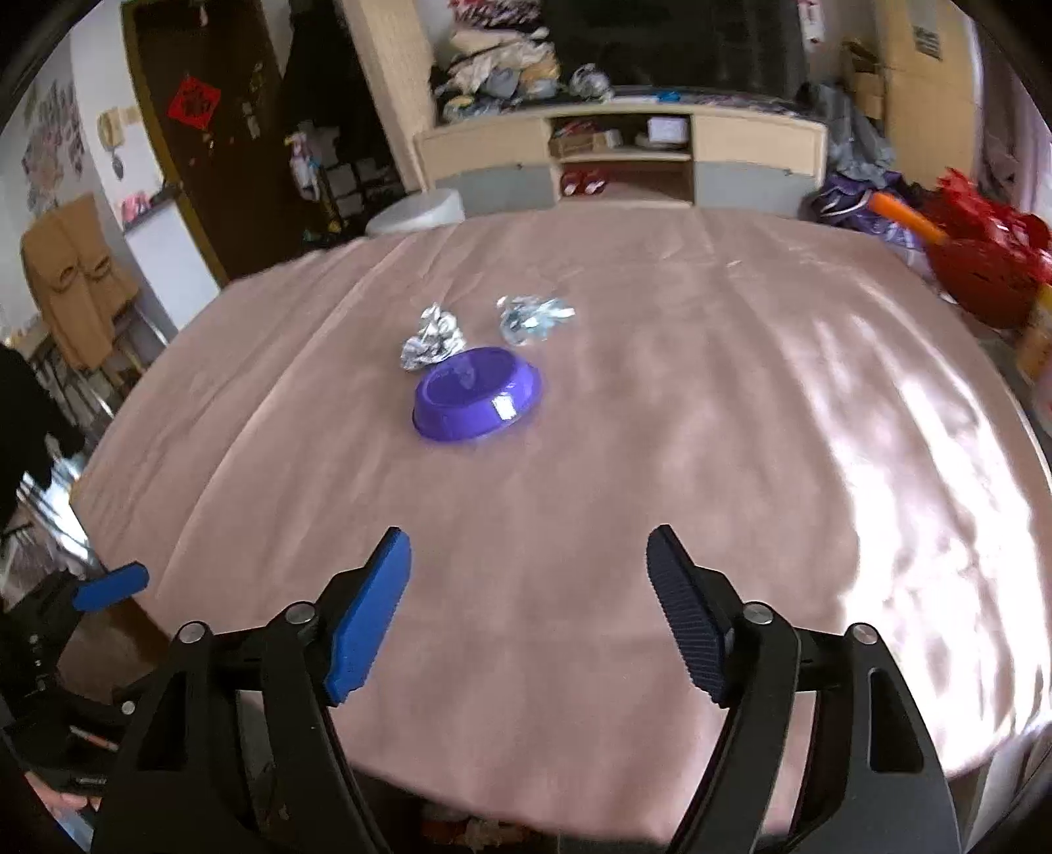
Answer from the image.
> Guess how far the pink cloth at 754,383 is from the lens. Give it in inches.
Maybe 8.0 in.
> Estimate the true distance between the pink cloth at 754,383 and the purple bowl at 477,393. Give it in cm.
Straight line: 15.5 cm.
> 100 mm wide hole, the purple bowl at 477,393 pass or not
Yes
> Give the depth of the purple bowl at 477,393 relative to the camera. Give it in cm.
Depth: 20.8 cm.
